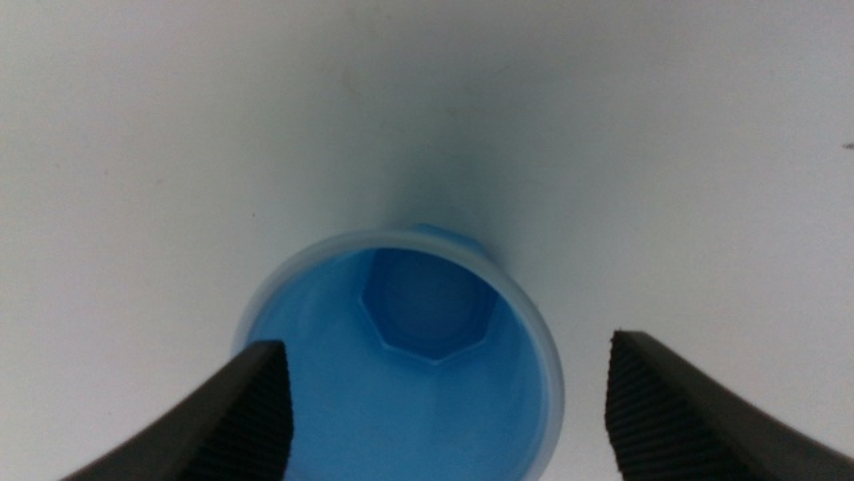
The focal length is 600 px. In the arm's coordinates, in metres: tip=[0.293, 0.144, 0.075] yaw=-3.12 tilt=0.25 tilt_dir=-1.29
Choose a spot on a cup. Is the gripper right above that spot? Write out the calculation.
Cup: at (399, 360)
Spot straight below the gripper: (460, 319)
Gap right in the image ≈ -0.018 m
Gap up in the image ≈ -0.013 m
Image right, in the arm's axes = (cos(yaw), sin(yaw)) = (cos(-3.12), sin(-3.12)) = (-1.000, -0.022)
Image up, in the arm's axes = (-sin(yaw), cos(yaw)) = (0.022, -1.000)
Move = gap right × image right + gap up × image up = -0.018 × (-1.000, -0.022) + (-0.013) × (0.022, -1.000) = (0.018, 0.013) m
New position = tip + move = (0.293, 0.144) + (0.018, 0.013) = (0.311, 0.157) m
Distance to move = √(0.018² + 0.013²) = 0.022 m
Lined up (within 0.02 m)? 0.022 ≥ 0.02, so no
